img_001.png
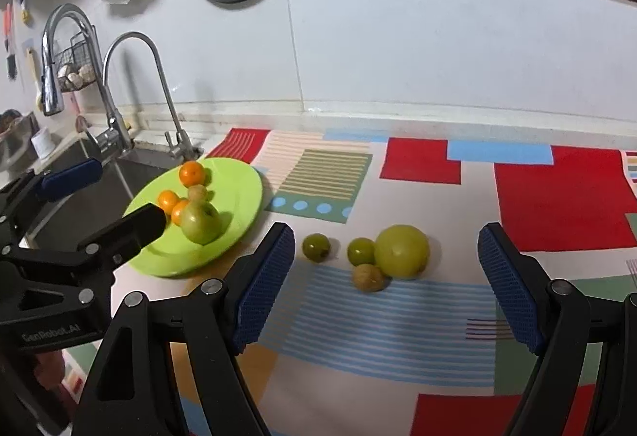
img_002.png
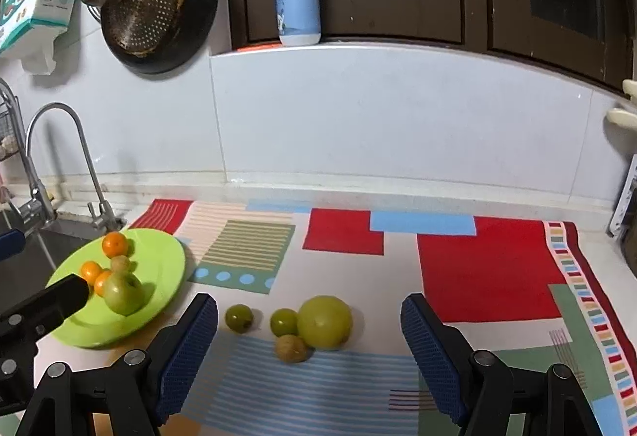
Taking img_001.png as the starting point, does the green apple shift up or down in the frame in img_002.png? down
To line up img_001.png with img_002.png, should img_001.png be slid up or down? down
